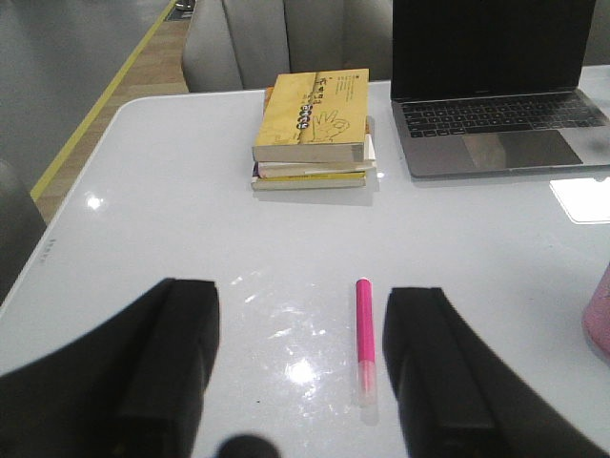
Q: Give me the range from the camera to the spot at 460,74.
[A] 75.5 centimeters
[B] 52.1 centimeters
A: [A] 75.5 centimeters
Q: Tell me which of the spot at 194,79 and the spot at 15,366 sits nearer to the lens.
[A] the spot at 194,79
[B] the spot at 15,366
A: [B] the spot at 15,366
Q: Roughly how far is the spot at 15,366 from the spot at 194,79 in the actual scene?
[A] 68.9 centimeters
[B] 41.5 centimeters
[C] 24.9 centimeters
A: [A] 68.9 centimeters
Q: whether the spot at 453,376 is farther from the viewer than the spot at 525,173
[A] No
[B] Yes
A: [A] No
Q: How far would I have to move to get from the spot at 460,74 to the spot at 244,40 in a straight line?
[A] 12.9 centimeters
[B] 6.4 centimeters
[C] 51.7 centimeters
[D] 25.8 centimeters
A: [C] 51.7 centimeters
Q: Estimate, in the real 3D scene, the distance from the spot at 453,376 to the spot at 116,277.
[A] 51.3 centimeters
[B] 34.4 centimeters
A: [A] 51.3 centimeters
